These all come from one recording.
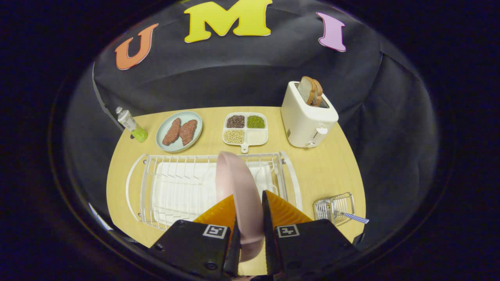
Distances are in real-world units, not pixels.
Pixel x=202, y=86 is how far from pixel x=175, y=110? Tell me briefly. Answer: Around 23 centimeters, point to point.
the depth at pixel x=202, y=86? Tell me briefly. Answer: Approximately 49 centimeters.
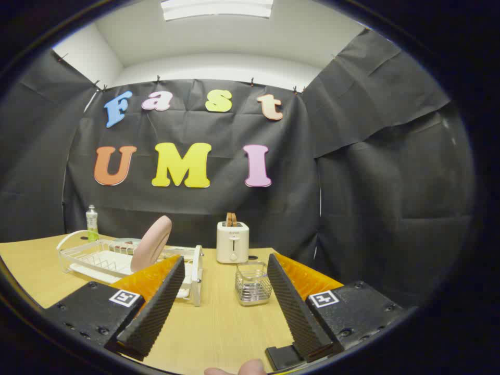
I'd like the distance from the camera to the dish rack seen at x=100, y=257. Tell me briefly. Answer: Roughly 35 centimeters from the viewpoint.
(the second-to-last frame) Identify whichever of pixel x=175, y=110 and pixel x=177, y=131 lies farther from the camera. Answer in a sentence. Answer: My answer is pixel x=175, y=110.
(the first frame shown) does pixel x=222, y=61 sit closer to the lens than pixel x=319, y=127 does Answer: no
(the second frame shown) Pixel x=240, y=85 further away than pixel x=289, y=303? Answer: yes
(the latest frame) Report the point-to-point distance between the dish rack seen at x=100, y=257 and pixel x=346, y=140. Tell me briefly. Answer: roughly 129 centimeters
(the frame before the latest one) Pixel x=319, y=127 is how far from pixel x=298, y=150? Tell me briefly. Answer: Roughly 14 centimeters in a straight line.
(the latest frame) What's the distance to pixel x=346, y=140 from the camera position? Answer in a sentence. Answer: I'd say 79 centimeters.
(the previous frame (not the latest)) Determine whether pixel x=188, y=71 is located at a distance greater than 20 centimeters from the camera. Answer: yes
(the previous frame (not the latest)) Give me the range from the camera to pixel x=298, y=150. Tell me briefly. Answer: Somewhere near 45 centimeters.
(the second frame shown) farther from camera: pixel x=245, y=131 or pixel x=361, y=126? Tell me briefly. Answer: Pixel x=245, y=131, by depth.
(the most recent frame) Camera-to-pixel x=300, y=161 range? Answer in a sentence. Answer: The depth is 106 centimeters.
